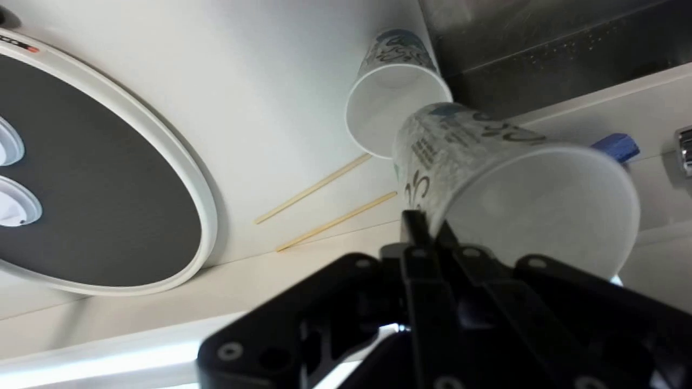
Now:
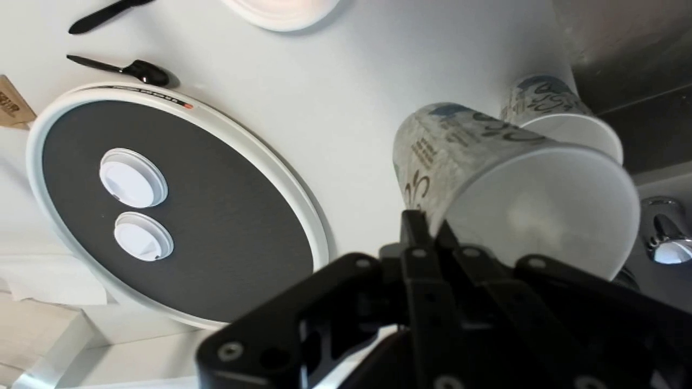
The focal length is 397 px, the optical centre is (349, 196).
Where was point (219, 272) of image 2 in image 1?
[100, 234]
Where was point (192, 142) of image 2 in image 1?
[45, 92]
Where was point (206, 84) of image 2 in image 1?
[53, 25]
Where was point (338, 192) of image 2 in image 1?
[218, 146]
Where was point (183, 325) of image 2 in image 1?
[68, 294]
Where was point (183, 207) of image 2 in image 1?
[48, 168]
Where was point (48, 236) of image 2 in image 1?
out of view
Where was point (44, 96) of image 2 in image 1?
out of view
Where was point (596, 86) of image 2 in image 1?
[463, 44]
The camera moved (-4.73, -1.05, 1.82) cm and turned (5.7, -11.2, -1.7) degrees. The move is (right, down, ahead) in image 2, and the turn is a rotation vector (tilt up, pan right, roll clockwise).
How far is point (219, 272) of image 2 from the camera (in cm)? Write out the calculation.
In image 1: (100, 234)
Lens distortion: small
Corrected for the turn = (100, 234) rotated by (-5.7, 11.2, 1.7) degrees = (194, 263)
Shift in x = 194 - 219 = -25 px
Pixels from centre = 194 - 349 = -155 px
Depth = (focal length * move right - pixels from centre * move ahead) / shift = (397 * (-4.73) - (-155) * 1.82) / (-25) = (-1877.81 - (-282.1)) / (-25) = -1595.71 / (-25) = 63.8 cm
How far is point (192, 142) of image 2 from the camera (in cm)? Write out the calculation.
In image 1: (45, 92)
Lens distortion: small
Corrected for the turn = (45, 92) rotated by (-5.7, 11.2, 1.7) degrees = (160, 136)
Shift in x = 160 - 192 = -32 px
Pixels from centre = 160 - 349 = -189 px
Depth = (focal length * move right - pixels from centre * move ahead) / shift = (397 * (-4.73) - (-189) * 1.82) / (-32) = (-1877.81 - (-343.98)) / (-32) = -1533.83 / (-32) = 47.9 cm
